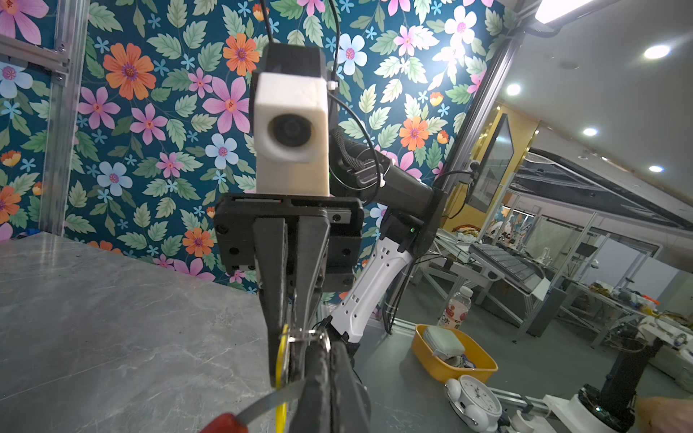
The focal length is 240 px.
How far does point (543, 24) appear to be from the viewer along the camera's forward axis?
1.850ft

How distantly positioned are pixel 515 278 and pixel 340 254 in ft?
1.81

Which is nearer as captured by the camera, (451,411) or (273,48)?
(273,48)

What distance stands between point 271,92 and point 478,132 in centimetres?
77.6

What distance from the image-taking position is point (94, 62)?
59.6 cm

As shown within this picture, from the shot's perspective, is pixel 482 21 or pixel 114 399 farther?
pixel 482 21

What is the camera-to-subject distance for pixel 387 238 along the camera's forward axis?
481mm

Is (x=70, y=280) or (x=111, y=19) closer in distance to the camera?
(x=70, y=280)

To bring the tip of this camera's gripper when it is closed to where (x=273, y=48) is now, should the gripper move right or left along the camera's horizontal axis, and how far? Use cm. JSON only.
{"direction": "left", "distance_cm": 2.7}

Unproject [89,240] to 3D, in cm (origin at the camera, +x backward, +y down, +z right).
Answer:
(-69.9, 5.8, -70.3)

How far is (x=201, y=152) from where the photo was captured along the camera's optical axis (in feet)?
2.21

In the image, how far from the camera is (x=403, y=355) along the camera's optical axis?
719 mm

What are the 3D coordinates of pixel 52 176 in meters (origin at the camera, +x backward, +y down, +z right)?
(-0.625, -0.105, -0.723)

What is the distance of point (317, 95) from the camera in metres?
0.10

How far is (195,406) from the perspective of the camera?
0.40 metres

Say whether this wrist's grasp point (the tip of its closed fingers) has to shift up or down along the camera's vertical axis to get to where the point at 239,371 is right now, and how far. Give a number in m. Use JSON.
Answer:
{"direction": "down", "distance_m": 0.236}

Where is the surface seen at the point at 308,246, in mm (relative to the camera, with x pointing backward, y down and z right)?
(-145, 16, -14)

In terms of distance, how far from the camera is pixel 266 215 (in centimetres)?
15.3

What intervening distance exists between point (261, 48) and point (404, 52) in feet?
1.23

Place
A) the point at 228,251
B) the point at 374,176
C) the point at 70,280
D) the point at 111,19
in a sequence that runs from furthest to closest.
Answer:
the point at 111,19 > the point at 70,280 > the point at 374,176 > the point at 228,251

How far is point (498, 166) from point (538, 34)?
11.91 inches

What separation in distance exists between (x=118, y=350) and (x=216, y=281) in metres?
0.34

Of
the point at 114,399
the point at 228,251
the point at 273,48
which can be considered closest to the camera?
the point at 273,48

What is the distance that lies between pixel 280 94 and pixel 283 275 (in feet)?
0.28

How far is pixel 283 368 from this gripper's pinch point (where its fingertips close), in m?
0.03

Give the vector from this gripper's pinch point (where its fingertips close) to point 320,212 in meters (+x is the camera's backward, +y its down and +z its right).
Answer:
(-0.067, -0.055, -0.007)

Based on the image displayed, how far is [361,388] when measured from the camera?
0.07 metres
